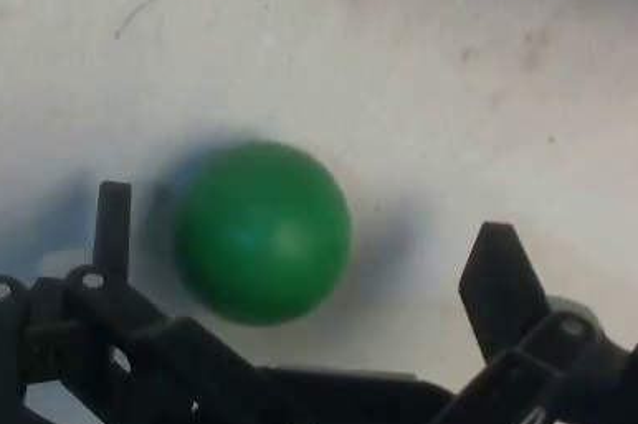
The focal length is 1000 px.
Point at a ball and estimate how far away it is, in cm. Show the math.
Pixel: (261, 233)
Endpoints: (261, 141), (261, 324)
Size in the image = 324 - 141 = 183 px
Physical size ≈ 4.3 cm
Distance = focal length × physical size / size in the image = 1000 × 4.3 / 183 = 23.5 cm
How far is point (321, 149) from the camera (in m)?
0.26
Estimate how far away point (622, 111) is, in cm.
26.0
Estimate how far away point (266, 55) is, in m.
0.24
